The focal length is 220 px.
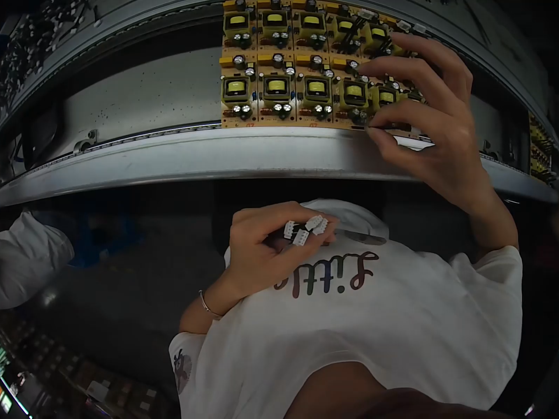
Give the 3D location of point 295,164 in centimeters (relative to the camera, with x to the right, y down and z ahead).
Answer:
(1.4, -4.1, 19.1)

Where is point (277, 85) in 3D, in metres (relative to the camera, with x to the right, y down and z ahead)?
(-0.001, -0.108, 0.165)

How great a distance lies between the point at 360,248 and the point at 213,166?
179mm

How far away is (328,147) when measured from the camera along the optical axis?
7.44 inches

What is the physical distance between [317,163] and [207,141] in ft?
0.336

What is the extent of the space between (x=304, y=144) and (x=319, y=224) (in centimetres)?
7.9

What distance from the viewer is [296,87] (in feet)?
0.596

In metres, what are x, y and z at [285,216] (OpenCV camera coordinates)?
(0.005, 0.005, 0.155)

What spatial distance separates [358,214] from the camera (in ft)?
1.208

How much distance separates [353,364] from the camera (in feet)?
0.417

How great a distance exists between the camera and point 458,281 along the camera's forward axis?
16.7 centimetres

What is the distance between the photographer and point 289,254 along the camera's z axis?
16.6 centimetres

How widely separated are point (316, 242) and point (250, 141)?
10.4cm

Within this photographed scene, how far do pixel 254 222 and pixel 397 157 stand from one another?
0.389 feet

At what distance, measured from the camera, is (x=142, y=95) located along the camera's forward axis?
0.261 metres

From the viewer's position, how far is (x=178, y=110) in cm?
27.3

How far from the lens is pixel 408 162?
13.8cm

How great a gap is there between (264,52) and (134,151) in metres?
0.164
